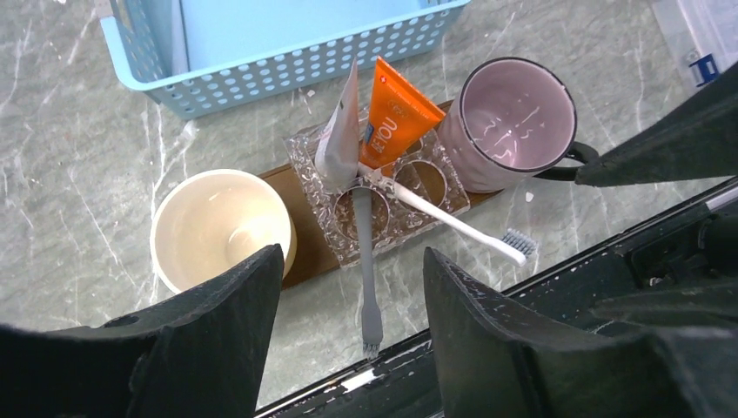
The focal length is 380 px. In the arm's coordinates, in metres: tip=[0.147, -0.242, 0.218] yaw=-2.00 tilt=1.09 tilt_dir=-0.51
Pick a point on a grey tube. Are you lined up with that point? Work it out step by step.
Grey tube: pixel (339, 140)
Spot straight below the gripper: (330, 272)
Gap right in the picture ≈ -0.005 m, after correcting for the viewing angle (in raw pixels, the point is right of the landing spot)
Gap up in the picture ≈ 0.061 m
Picture right, in the arm's axes = (cos(yaw), sin(yaw)) = (cos(-2.00), sin(-2.00)) = (-0.416, -0.909)
Picture up, in the arm's axes = (-sin(yaw), cos(yaw)) = (0.909, -0.416)
Move = gap right × picture right + gap up × picture up = -0.005 × (-0.416, -0.909) + 0.061 × (0.909, -0.416) = (0.058, -0.021) m
Target = tip + move = (0.147, -0.242) + (0.058, -0.021) = (0.205, -0.263) m
Length of the move = √(0.058² + (-0.021)²) = 0.062 m
Lined up (within 0.02 m)? 0.062 ≥ 0.02, so no
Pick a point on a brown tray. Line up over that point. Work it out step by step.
Brown tray: pixel (309, 252)
Spot straight below the gripper: (330, 272)
Gap right in the picture ≈ -0.019 m
Gap up in the picture ≈ 0.015 m
Picture right, in the arm's axes = (cos(yaw), sin(yaw)) = (cos(-2.00), sin(-2.00)) = (-0.416, -0.909)
Picture up, in the arm's axes = (-sin(yaw), cos(yaw)) = (0.909, -0.416)
Move = gap right × picture right + gap up × picture up = -0.019 × (-0.416, -0.909) + 0.015 × (0.909, -0.416) = (0.022, 0.011) m
Target = tip + move = (0.147, -0.242) + (0.022, 0.011) = (0.169, -0.231) m
Length of the move = √(0.022² + 0.011²) = 0.025 m
Lined up before the move (within 0.02 m)? 0.025 ≥ 0.02, so no
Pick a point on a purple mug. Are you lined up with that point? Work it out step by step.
Purple mug: pixel (514, 117)
Spot straight below the gripper: (330, 272)
Gap right in the picture ≈ 0.155 m
Gap up in the picture ≈ 0.134 m
Picture right, in the arm's axes = (cos(yaw), sin(yaw)) = (cos(-2.00), sin(-2.00)) = (-0.416, -0.909)
Picture up, in the arm's axes = (-sin(yaw), cos(yaw)) = (0.909, -0.416)
Move = gap right × picture right + gap up × picture up = 0.155 × (-0.416, -0.909) + 0.134 × (0.909, -0.416) = (0.057, -0.197) m
Target = tip + move = (0.147, -0.242) + (0.057, -0.197) = (0.204, -0.439) m
Length of the move = √(0.057² + (-0.197)²) = 0.205 m
Lined up (within 0.02 m)? 0.205 ≥ 0.02, so no
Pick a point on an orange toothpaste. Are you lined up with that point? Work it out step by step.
Orange toothpaste: pixel (392, 117)
Spot straight below the gripper: (330, 272)
Gap right in the picture ≈ 0.028 m
Gap up in the picture ≈ 0.087 m
Picture right, in the arm's axes = (cos(yaw), sin(yaw)) = (cos(-2.00), sin(-2.00)) = (-0.416, -0.909)
Picture up, in the arm's axes = (-sin(yaw), cos(yaw)) = (0.909, -0.416)
Move = gap right × picture right + gap up × picture up = 0.028 × (-0.416, -0.909) + 0.087 × (0.909, -0.416) = (0.067, -0.062) m
Target = tip + move = (0.147, -0.242) + (0.067, -0.062) = (0.214, -0.304) m
Length of the move = √(0.067² + (-0.062)²) = 0.091 m
Lined up (within 0.02 m)? 0.091 ≥ 0.02, so no
